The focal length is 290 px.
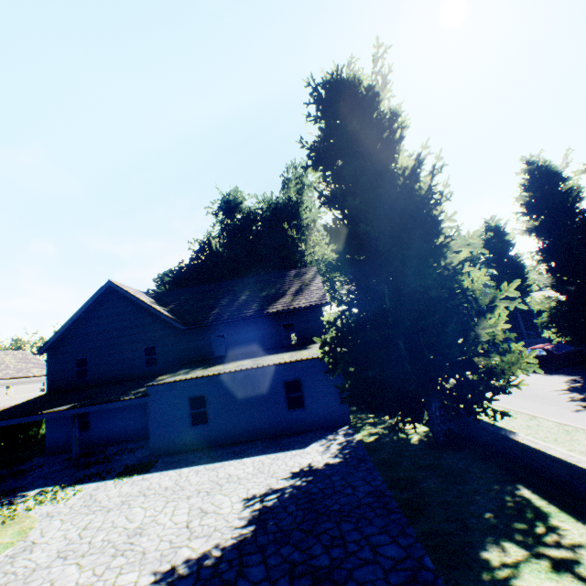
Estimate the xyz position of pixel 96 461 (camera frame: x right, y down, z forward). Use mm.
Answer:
(-10191, 8718, 15203)

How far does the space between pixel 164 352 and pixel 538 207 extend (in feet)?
96.4

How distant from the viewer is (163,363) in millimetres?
20672

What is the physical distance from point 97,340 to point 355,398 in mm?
19840

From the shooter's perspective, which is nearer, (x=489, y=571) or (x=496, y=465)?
(x=489, y=571)

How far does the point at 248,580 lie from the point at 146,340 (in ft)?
61.5

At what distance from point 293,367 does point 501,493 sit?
9893 millimetres

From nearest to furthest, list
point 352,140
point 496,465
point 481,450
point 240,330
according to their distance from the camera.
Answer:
1. point 496,465
2. point 481,450
3. point 352,140
4. point 240,330

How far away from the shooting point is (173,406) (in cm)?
1520

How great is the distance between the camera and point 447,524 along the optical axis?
5.78m

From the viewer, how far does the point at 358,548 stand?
5516mm

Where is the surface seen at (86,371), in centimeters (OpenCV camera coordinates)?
(-1488, 564, 2111)

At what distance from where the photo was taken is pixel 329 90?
11.8m

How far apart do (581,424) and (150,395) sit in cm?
1796

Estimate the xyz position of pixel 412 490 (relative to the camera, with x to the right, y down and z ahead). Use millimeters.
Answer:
(2963, 4893, 7266)

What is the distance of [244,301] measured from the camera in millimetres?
22750

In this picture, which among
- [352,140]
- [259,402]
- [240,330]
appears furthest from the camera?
[240,330]

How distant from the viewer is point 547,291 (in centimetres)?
3828

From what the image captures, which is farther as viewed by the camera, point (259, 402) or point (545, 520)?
point (259, 402)

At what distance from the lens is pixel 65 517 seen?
356 inches

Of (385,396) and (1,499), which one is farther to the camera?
(1,499)

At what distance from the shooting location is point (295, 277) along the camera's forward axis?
992 inches

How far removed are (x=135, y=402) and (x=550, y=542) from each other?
53.7 feet
